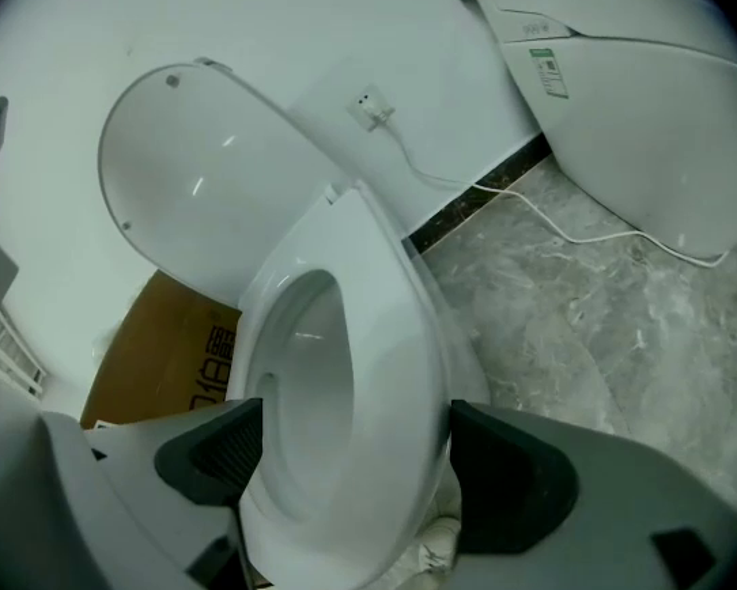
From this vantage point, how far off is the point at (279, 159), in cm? 23.0 centimetres
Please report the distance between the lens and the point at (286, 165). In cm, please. 23.6 centimetres
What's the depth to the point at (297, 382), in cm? 33.5 centimetres
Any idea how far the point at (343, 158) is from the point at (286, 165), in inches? 10.2 inches
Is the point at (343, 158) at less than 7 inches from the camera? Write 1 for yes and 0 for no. 0
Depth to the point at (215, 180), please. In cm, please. 22.8 centimetres
